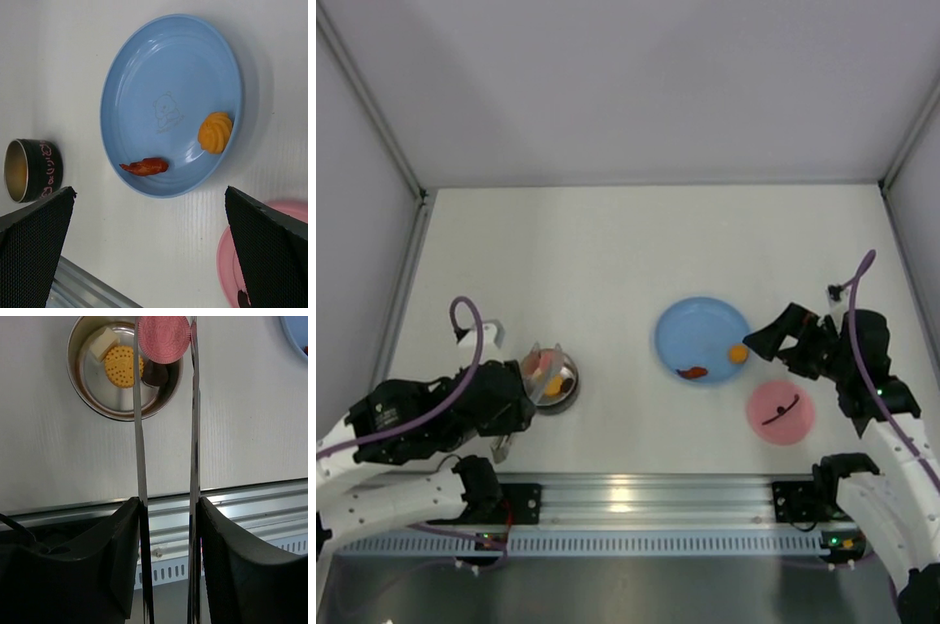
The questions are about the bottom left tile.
How much farther forward along the gripper's axis is the flat pink disc located at x=163, y=338 than the fingertips? Report lengths in m. 0.126 meters
How deep is the round orange biscuit located at x=120, y=367 relative to the fingertips, in the gripper's pointing direction? Report lengths in m. 0.201 meters
Work out how far left or right the little cream cube located at x=104, y=343 is from the claw. Report lengths in m. 0.073 meters left
